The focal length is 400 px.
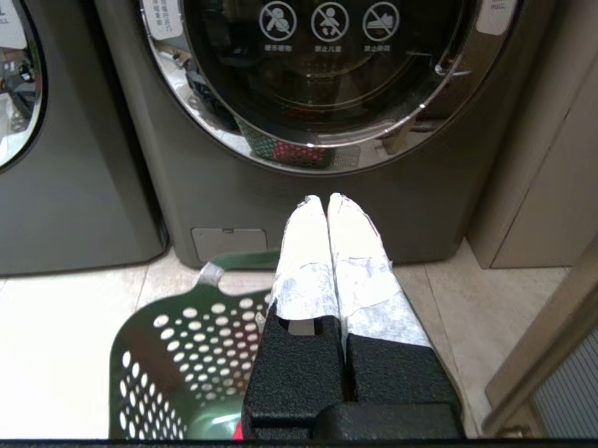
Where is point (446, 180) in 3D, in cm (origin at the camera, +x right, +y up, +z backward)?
(28.4, 8.5, -79.2)

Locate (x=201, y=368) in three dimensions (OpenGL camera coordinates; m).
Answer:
(-0.151, -0.223, -0.624)

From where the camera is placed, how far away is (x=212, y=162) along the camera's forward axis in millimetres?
736

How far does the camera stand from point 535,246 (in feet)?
2.988

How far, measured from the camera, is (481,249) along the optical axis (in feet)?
3.137

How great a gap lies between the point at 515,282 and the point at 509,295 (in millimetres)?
48

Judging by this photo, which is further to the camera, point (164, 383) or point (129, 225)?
point (129, 225)

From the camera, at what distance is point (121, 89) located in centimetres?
70.9

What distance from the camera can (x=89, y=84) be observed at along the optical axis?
663 millimetres

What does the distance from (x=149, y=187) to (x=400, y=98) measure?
1.785 ft

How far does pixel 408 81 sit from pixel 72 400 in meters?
0.820

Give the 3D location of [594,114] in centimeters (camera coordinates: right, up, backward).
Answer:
(49.5, 18.3, -68.4)

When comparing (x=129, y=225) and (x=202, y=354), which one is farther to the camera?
(x=129, y=225)

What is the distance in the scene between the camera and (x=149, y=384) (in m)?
0.543

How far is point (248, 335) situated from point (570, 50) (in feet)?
2.188

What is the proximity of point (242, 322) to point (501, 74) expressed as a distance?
1.843 feet

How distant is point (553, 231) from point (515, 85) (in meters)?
0.375

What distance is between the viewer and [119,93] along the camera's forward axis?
709 millimetres

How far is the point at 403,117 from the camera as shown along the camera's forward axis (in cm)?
67.3

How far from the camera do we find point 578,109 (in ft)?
2.218
